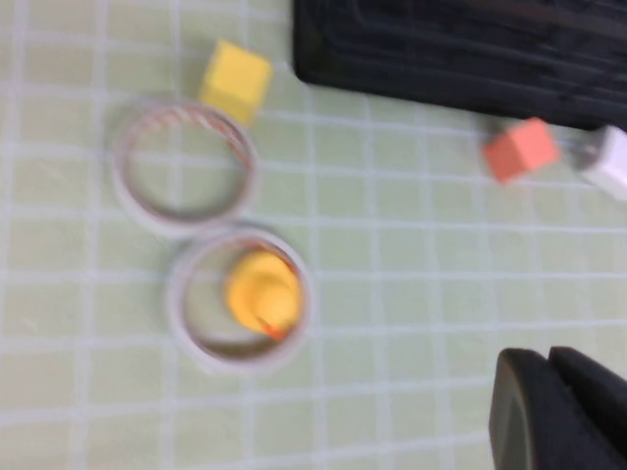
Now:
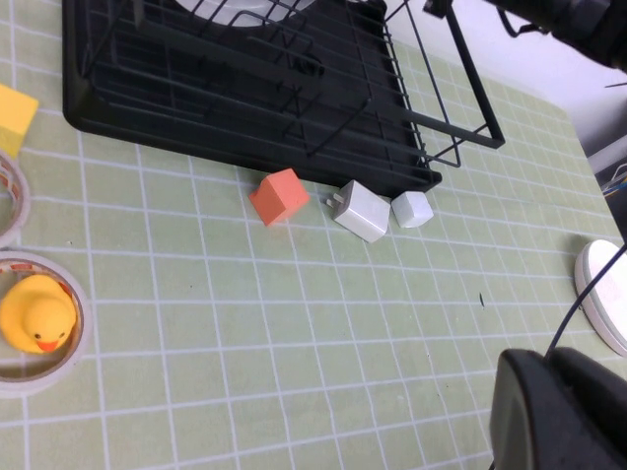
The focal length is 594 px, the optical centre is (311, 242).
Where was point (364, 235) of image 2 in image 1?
[614, 193]
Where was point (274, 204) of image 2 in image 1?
[515, 162]
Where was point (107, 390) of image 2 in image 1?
[328, 369]
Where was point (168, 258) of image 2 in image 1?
[390, 227]
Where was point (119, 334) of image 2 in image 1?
[340, 311]
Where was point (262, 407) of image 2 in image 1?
[481, 394]
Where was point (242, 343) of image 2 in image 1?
[463, 323]
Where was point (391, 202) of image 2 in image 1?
out of view
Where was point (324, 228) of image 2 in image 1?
[568, 184]
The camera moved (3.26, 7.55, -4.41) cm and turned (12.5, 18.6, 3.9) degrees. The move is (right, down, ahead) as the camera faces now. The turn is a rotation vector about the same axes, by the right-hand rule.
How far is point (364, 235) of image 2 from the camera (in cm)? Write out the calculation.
Match in image 1: (614, 193)
Lens distortion: small
Corrected for the turn = (614, 193) rotated by (-12.5, -18.6, -3.9) degrees = (400, 310)
Parallax in y = 310 − 235 = 75 px
Pixels from centre = 310 − 242 = 68 px
Depth = (focal length × move down − pixels from centre × move ahead) ÷ parallax = (594 × 7.55 − 68 × (-4.41)) ÷ 75 = (4484.7 − (-299.88)) ÷ 75 = 4784.58 ÷ 75 = 63.8 cm
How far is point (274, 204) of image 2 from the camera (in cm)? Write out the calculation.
Match in image 1: (515, 162)
Lens distortion: small
Corrected for the turn = (515, 162) rotated by (-12.5, -18.6, -3.9) degrees = (312, 288)
Parallax in y = 288 − 204 = 84 px
Pixels from centre = 288 − 242 = 46 px
Depth = (focal length × move down − pixels from centre × move ahead) ÷ parallax = (594 × 7.55 − 46 × (-4.41)) ÷ 84 = (4484.7 − (-202.86)) ÷ 84 = 4687.56 ÷ 84 = 55.8 cm
